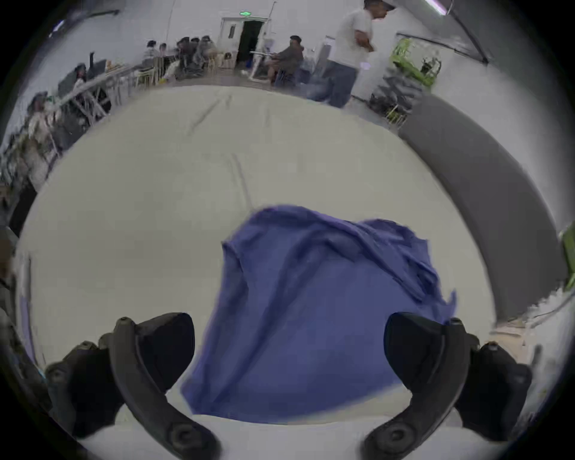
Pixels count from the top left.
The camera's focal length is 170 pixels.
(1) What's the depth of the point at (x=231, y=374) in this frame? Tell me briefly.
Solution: 0.149 m, roughly.
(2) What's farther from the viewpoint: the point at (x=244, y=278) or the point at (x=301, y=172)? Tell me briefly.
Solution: the point at (x=301, y=172)
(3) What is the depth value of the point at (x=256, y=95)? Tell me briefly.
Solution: I'd say 0.712 m.
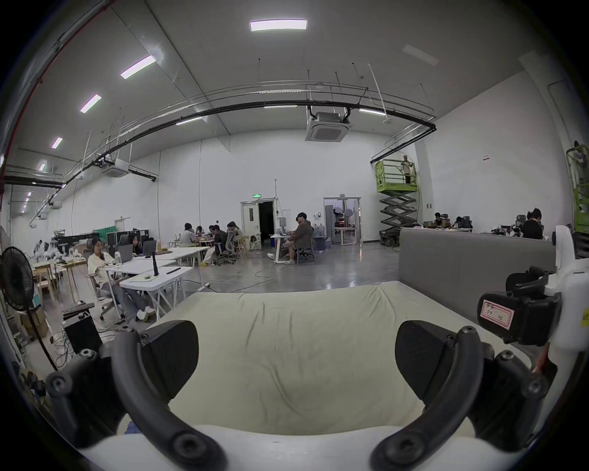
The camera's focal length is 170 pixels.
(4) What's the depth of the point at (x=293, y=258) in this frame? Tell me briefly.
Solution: 4.534 m, roughly.
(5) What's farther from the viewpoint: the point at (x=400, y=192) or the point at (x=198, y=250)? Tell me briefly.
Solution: the point at (x=400, y=192)
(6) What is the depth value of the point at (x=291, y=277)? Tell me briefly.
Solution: I'd say 3.426 m.
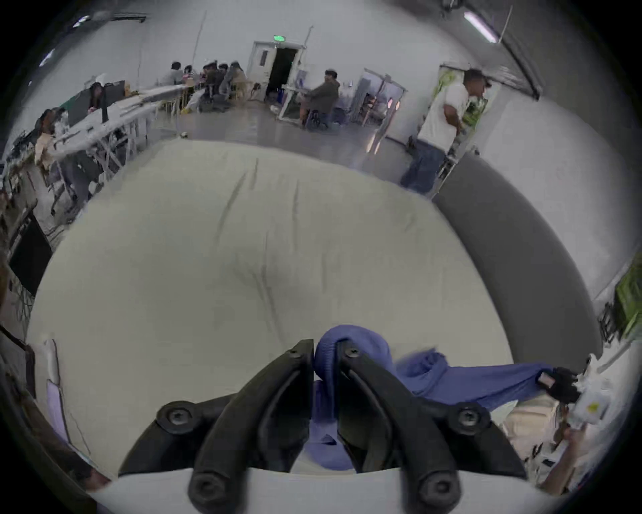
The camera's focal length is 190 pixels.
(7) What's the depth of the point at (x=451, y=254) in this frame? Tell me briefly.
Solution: 0.870 m, roughly.
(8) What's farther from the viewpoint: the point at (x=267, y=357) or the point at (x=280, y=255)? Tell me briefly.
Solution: the point at (x=280, y=255)
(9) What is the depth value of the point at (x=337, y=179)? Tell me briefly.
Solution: I'd say 0.942 m.
